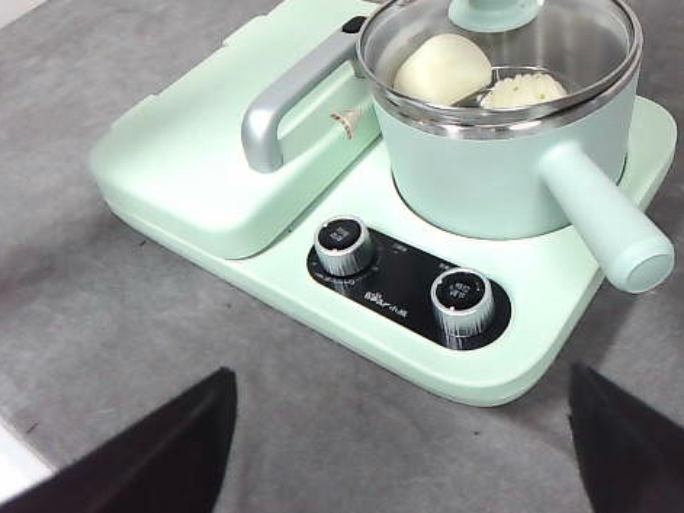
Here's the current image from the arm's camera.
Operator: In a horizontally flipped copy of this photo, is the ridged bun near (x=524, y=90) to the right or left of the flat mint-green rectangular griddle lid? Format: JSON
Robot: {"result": "left"}
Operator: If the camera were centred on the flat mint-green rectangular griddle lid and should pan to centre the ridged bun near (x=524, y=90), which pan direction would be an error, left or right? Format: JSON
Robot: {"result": "left"}
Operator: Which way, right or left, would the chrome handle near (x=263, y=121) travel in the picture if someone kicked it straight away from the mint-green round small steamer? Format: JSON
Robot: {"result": "left"}
